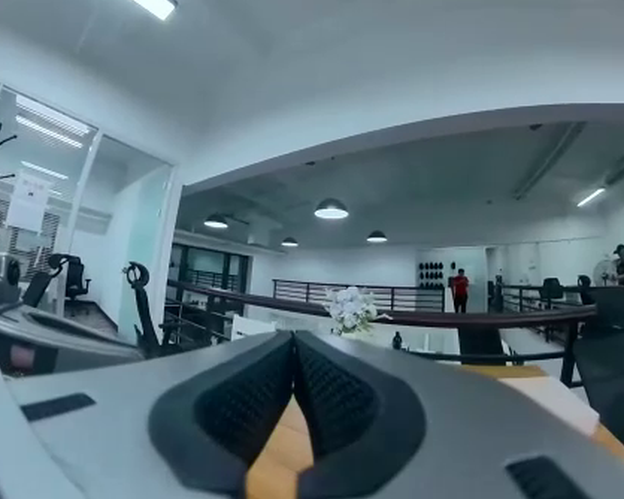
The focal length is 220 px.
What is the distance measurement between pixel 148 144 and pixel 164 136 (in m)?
0.23

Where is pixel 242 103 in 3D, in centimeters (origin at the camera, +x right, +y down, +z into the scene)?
(-75.5, -160.0, 209.4)

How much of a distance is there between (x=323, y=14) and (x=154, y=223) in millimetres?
2844

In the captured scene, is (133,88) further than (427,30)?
Yes

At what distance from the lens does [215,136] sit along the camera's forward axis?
2.23 meters

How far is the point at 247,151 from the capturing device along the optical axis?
6.260ft

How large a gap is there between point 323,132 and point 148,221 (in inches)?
86.87

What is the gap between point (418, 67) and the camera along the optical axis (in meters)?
1.24

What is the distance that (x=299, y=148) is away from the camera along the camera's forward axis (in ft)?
5.32

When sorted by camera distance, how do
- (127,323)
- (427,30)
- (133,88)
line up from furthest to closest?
(127,323), (133,88), (427,30)

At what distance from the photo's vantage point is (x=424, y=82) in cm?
121.2

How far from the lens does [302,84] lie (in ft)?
5.63

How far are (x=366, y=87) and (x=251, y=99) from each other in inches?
51.05

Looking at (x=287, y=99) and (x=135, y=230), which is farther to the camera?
(x=135, y=230)

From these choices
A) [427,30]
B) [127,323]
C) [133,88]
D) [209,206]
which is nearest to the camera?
[427,30]

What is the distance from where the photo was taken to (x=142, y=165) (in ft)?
7.07

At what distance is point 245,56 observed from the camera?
1.90 m

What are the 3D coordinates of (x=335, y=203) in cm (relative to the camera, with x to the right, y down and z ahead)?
(33.9, -65.0, 319.0)

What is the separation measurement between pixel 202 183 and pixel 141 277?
135.2 cm

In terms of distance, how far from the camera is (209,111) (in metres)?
2.41

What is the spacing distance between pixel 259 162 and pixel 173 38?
1.82m

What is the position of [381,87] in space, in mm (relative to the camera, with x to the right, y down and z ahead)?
(530, -1157, 1361)

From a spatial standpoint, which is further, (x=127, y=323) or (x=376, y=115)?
(x=127, y=323)
